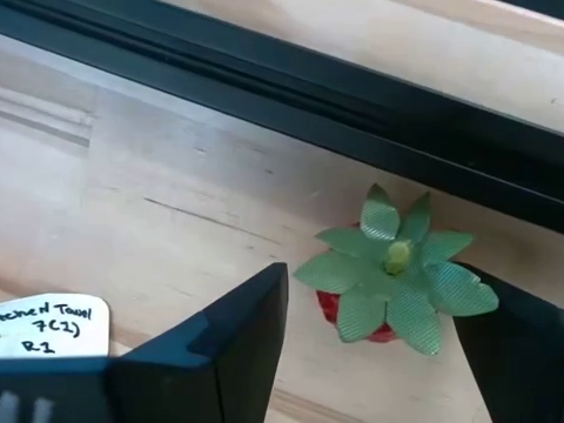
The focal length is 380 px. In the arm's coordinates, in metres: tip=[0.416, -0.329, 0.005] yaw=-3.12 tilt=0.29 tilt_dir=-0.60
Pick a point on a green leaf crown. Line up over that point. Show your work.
Green leaf crown: at (389, 282)
Going straight down, the gripper lands at: (375, 277)
Error right in the image ≈ 0.006 m
Error up in the image ≈ 0.008 m
Image right, in the arm's axes = (cos(yaw), sin(yaw)) = (cos(-3.12), sin(-3.12)) = (-1.000, -0.022)
Image up, in the arm's axes = (-sin(yaw), cos(yaw)) = (0.022, -1.000)
Move = error right * image right + error up * image up = 0.006 * (-1.000, -0.022) + 0.008 * (0.022, -1.000) = (-0.006, -0.008) m
Goal = tip + move = (0.416, -0.329) + (-0.006, -0.008) = (0.410, -0.337) m
Distance to move = sqrt((-0.006)^2 + (-0.008)^2) = 0.010 m
Lined up to begin with (within 0.02 m)? 0.010 < 0.02, so yes
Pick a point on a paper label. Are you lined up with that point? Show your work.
Paper label: at (35, 323)
Going straight down, the gripper lands at: (375, 277)
Error right in the image ≈ -0.127 m
Error up in the image ≈ -0.028 m
Image right, in the arm's axes = (cos(yaw), sin(yaw)) = (cos(-3.12), sin(-3.12)) = (-1.000, -0.022)
Image up, in the arm's axes = (-sin(yaw), cos(yaw)) = (0.022, -1.000)
Move = error right * image right + error up * image up = -0.127 * (-1.000, -0.022) + (-0.028) * (0.022, -1.000) = (0.126, 0.031) m
Goal = tip + move = (0.416, -0.329) + (0.126, 0.031) = (0.542, -0.298) m
Distance to move = sqrt(0.126^2 + 0.031^2) = 0.130 m
Lined up (within 0.02 m)? 0.130 >= 0.02, so no
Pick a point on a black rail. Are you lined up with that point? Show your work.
Black rail: at (425, 129)
Going straight down, the gripper lands at: (375, 277)
Error right in the image ≈ 0.012 m
Error up in the image ≈ 0.041 m
Image right, in the arm's axes = (cos(yaw), sin(yaw)) = (cos(-3.12), sin(-3.12)) = (-1.000, -0.022)
Image up, in the arm's axes = (-sin(yaw), cos(yaw)) = (0.022, -1.000)
Move = error right * image right + error up * image up = 0.012 * (-1.000, -0.022) + 0.041 * (0.022, -1.000) = (-0.011, -0.041) m
Goal = tip + move = (0.416, -0.329) + (-0.011, -0.041) = (0.405, -0.370) m
Distance to move = sqrt((-0.011)^2 + (-0.041)^2) = 0.042 m
Lined up (within 0.02 m)? 0.042 >= 0.02, so no
